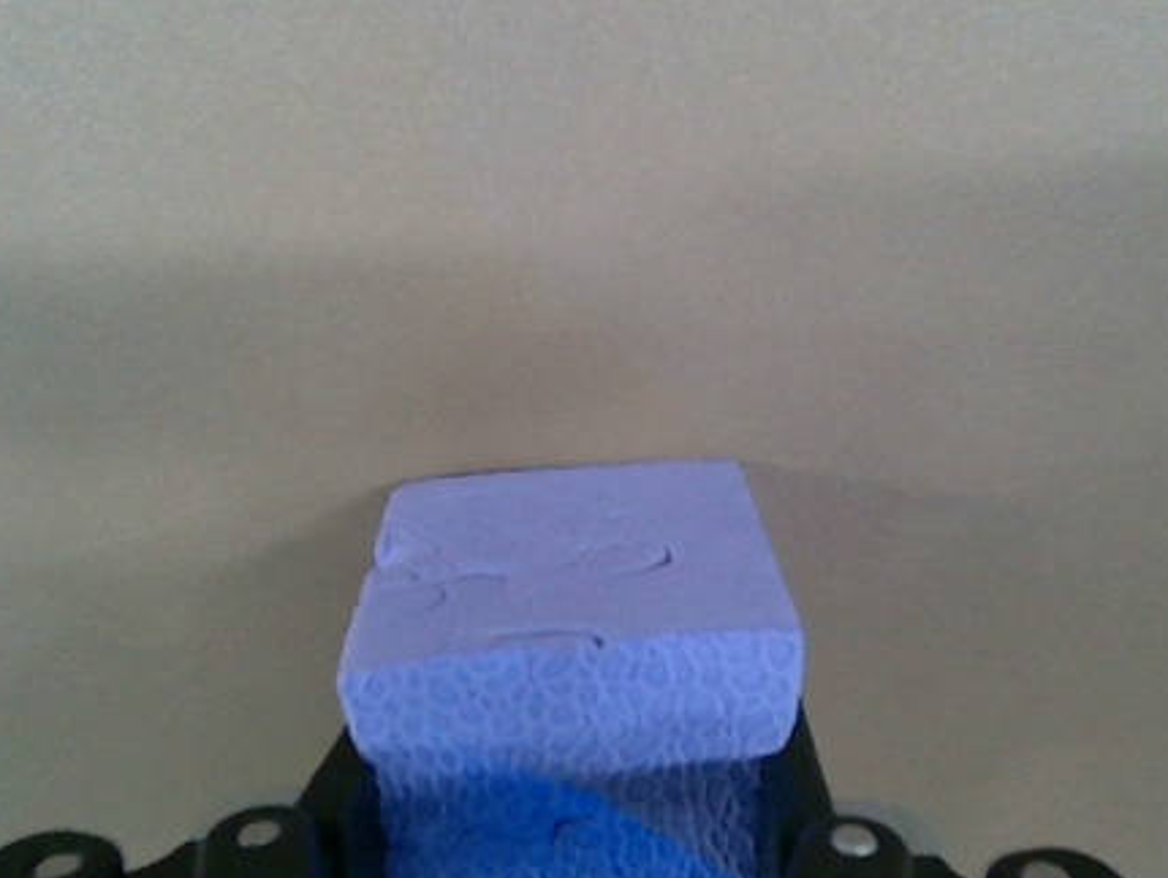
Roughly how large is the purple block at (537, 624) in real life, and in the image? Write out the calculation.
Actual size ≈ 5.6 cm
Opposite edges: (348, 637), (792, 608)
Apparent size = √((792 - 348)² + (637 - 608)²) = 445 px
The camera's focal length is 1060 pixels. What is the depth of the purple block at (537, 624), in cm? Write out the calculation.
Distance from the camera = focal length × actual size / apparent size = 1060 × 5.6 / 445 = 13.3 cm
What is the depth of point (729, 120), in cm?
16.5
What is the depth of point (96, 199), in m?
0.17
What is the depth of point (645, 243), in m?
0.17
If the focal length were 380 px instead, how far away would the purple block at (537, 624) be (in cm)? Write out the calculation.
Distance from the camera = focal length × actual size / apparent size = 380 × 5.6 / 445 = 4.8 cm
